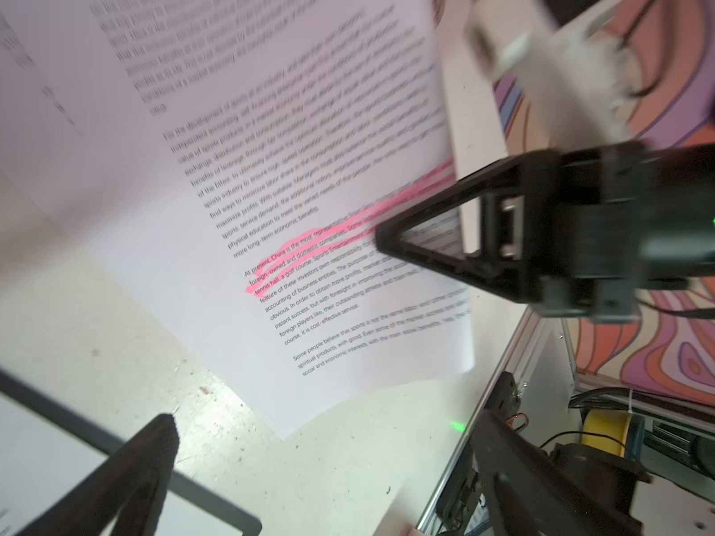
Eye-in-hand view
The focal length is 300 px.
- In the gripper's frame of reference, is the files located at (306, 185) up or down from the jaws' axis, and how much? [meters]
- Up: 0.046 m.
- Along the gripper's pointing direction, would the files located at (306, 185) lie beyond a 0.29 m advance? Return a boolean.
- False
- Lateral shift needed to align the end effector with the files located at (306, 185)? [meters]
- Left: 0.006 m.
